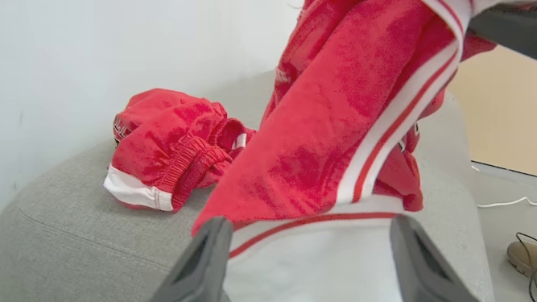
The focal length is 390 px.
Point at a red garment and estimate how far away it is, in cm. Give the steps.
Pixel: (179, 138)
Endpoints: (124, 204), (205, 99)
Size in pixels = sqrt((205 - 124)**2 + (204 - 99)**2) = 133 px
Real size ~ 14.1 cm
Distance from the camera = focal length * real size / size in pixels = 390 * 14.1 / 133 = 41.3 cm
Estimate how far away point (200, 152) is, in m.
0.40
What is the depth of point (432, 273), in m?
0.08
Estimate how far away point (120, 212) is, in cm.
40.7
